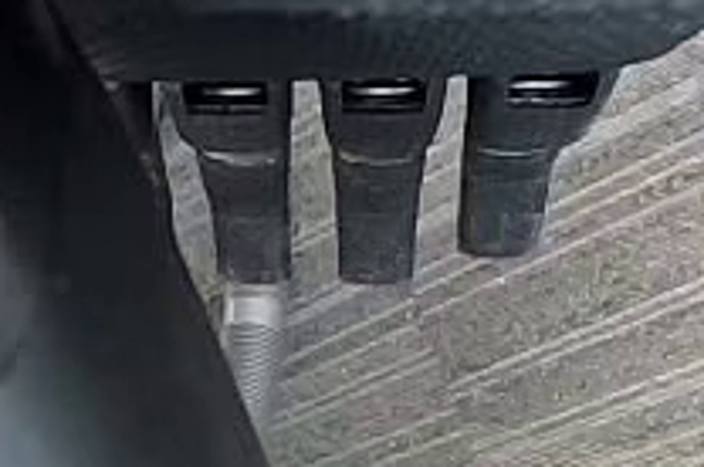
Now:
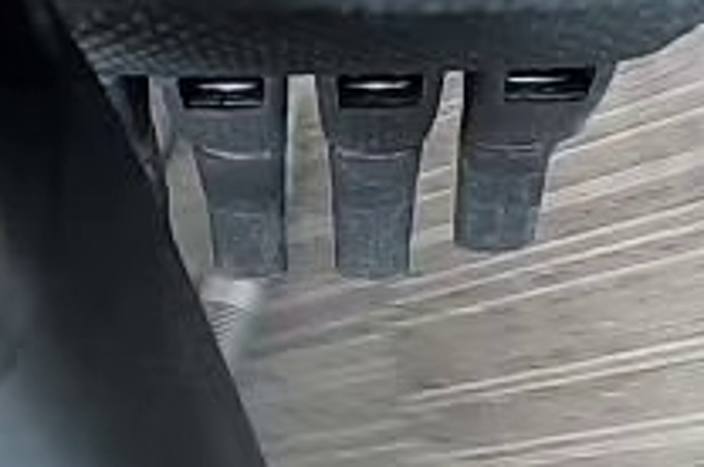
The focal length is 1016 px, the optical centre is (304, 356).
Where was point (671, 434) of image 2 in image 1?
out of view
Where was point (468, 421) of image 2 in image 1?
[535, 408]
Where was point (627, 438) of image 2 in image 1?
out of view
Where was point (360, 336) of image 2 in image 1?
[401, 349]
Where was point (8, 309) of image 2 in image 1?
on the gripper
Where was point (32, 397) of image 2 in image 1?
on the gripper
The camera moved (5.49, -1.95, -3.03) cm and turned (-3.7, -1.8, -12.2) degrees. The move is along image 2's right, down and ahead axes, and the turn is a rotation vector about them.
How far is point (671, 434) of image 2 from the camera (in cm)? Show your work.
In image 1: out of view, so can't triangulate
Estimated depth ≈ 63.3 cm
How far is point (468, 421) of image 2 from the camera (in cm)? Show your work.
In image 1: (535, 408)
Lens distortion: small
Corrected for the turn = (535, 408) rotated by (3.7, 1.8, 12.2) degrees = (559, 394)
Parallax in x = 559 - 468 = 91 px
Pixels from centre = 559 - 304 = 255 px
Depth = (focal length · move right - pixels from centre · move ahead) / parallax = (1016 · 5.49 - 255 · (-3.03)) / 91 = (5577.84 - (-772.65)) / 91 = 6350.49 / 91 = 69.8 cm
